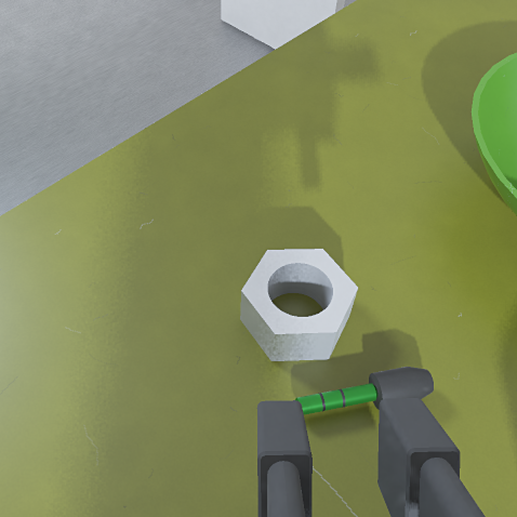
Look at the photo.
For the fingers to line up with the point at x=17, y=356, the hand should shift 11 cm left.
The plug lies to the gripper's right.
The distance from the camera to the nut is 24 cm.
